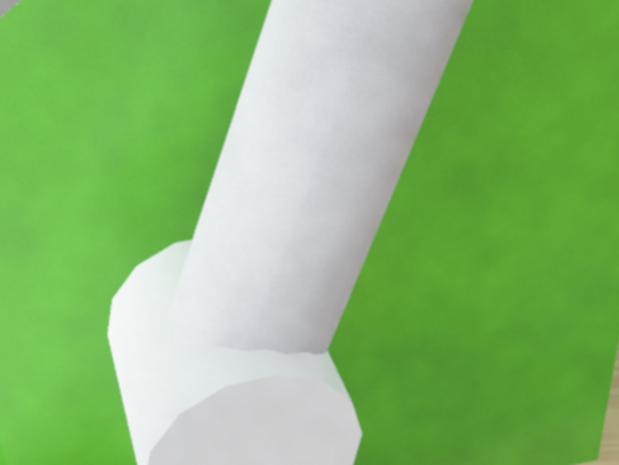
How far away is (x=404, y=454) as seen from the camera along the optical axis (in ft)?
1.826

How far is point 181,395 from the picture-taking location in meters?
0.343

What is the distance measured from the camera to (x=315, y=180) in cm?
32.0

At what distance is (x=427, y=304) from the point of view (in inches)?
19.66

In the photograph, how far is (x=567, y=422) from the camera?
0.568m

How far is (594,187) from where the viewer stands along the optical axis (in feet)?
1.569

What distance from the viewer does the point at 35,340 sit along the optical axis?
1.535ft

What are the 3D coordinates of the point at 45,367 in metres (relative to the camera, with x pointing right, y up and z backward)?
(-0.116, -0.059, -0.477)

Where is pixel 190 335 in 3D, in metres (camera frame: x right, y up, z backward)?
(-0.040, -0.034, -0.358)

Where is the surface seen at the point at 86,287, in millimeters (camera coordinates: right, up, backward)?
(-94, -23, -457)

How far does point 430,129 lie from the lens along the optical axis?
0.444 meters

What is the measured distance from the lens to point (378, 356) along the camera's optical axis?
0.512 m
